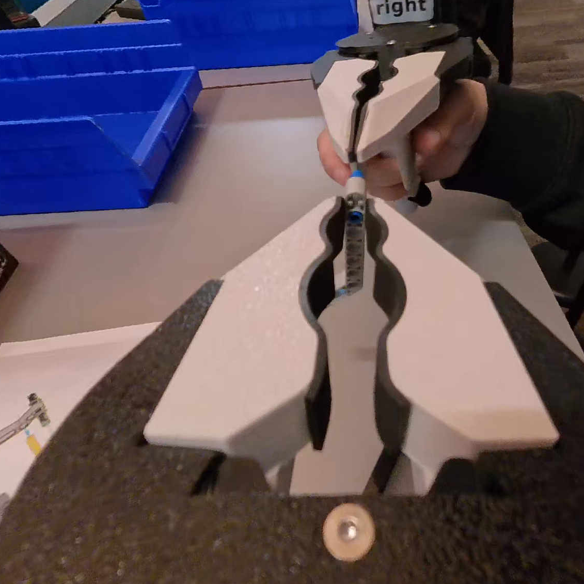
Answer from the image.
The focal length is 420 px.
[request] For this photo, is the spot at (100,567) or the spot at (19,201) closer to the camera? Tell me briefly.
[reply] The spot at (100,567).
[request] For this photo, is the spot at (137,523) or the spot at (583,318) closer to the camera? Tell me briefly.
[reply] The spot at (137,523).
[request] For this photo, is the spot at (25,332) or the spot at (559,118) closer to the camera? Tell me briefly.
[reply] The spot at (559,118).
